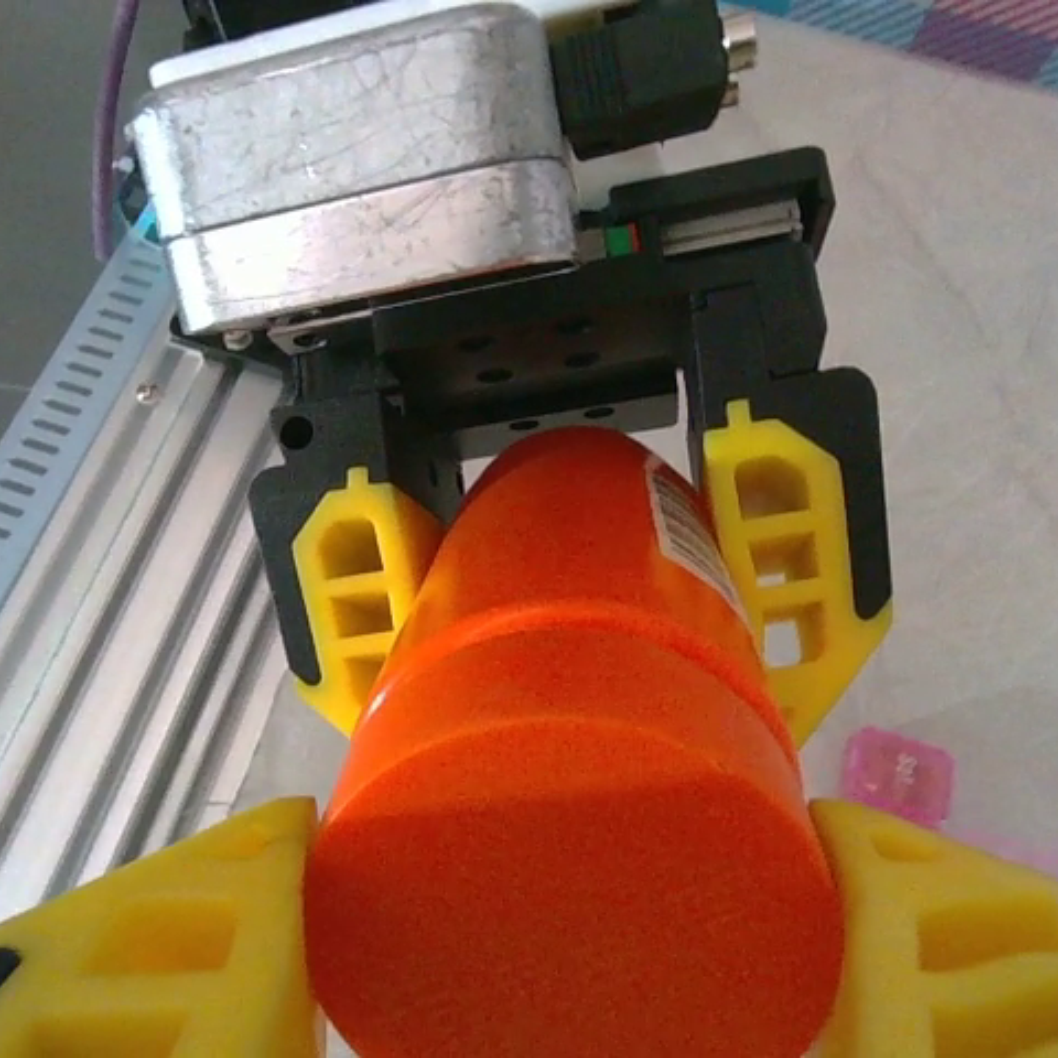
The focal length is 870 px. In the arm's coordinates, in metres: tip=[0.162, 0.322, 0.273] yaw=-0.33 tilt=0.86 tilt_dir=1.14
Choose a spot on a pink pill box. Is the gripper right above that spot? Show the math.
Pink pill box: pixel (893, 772)
Going straight down, the gripper lands at: (495, 858)
Gap right in the picture ≈ 0.186 m
Gap up in the picture ≈ 0.037 m
Picture right, in the arm's axes = (cos(yaw), sin(yaw)) = (cos(-0.33), sin(-0.33)) = (0.946, -0.324)
Picture up, in the arm's axes = (-sin(yaw), cos(yaw)) = (0.324, 0.946)
Move = gap right · picture right + gap up · picture up = 0.186 · (0.946, -0.324) + 0.037 · (0.324, 0.946) = (0.188, -0.025) m
Target = tip + move = (0.162, 0.322) + (0.188, -0.025) = (0.350, 0.297) m
Distance to move = √(0.188² + (-0.025)²) = 0.190 m
Lined up (within 0.02 m)? 0.190 ≥ 0.02, so no
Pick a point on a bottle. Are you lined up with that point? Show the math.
Bottle: pixel (580, 730)
Going straight down, the gripper lands at: (495, 858)
Gap right in the picture ≈ 0.003 m
Gap up in the picture ≈ 0.009 m
Picture right, in the arm's axes = (cos(yaw), sin(yaw)) = (cos(-0.33), sin(-0.33)) = (0.946, -0.324)
Picture up, in the arm's axes = (-sin(yaw), cos(yaw)) = (0.324, 0.946)
Move = gap right · picture right + gap up · picture up = 0.003 · (0.946, -0.324) + 0.009 · (0.324, 0.946) = (0.006, 0.008) m
Target = tip + move = (0.162, 0.322) + (0.006, 0.008) = (0.168, 0.330) m
Distance to move = √(0.006² + 0.008²) = 0.010 m
Lined up (within 0.02 m)? 0.010 < 0.02, so yes
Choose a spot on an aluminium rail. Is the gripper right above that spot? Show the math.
Aluminium rail: pixel (31, 574)
Going straight down, the gripper lands at: (495, 858)
Gap right in the picture ≈ -0.171 m
Gap up in the picture ≈ 0.124 m
Picture right, in the arm's axes = (cos(yaw), sin(yaw)) = (cos(-0.33), sin(-0.33)) = (0.946, -0.324)
Picture up, in the arm's axes = (-sin(yaw), cos(yaw)) = (0.324, 0.946)
Move = gap right · picture right + gap up · picture up = -0.171 · (0.946, -0.324) + 0.124 · (0.324, 0.946) = (-0.122, 0.173) m
Target = tip + move = (0.162, 0.322) + (-0.122, 0.173) = (0.040, 0.495) m
Distance to move = √((-0.122)² + 0.173²) = 0.212 m
Lined up (within 0.02 m)? 0.212 ≥ 0.02, so no
